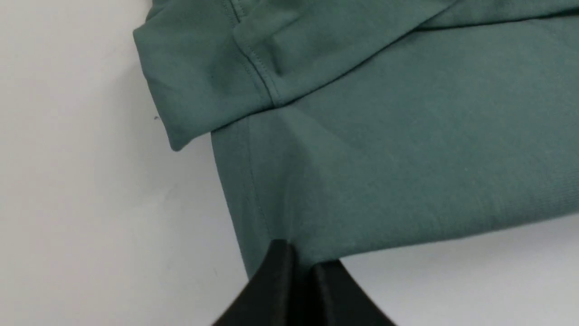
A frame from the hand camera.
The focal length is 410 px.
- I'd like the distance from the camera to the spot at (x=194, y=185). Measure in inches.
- about 9.8 inches
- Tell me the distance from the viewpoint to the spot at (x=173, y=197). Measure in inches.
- about 10.0 inches
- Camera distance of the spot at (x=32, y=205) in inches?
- about 11.6 inches
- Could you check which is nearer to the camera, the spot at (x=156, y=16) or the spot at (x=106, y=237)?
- the spot at (x=156, y=16)
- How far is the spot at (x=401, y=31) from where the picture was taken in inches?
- about 8.1 inches
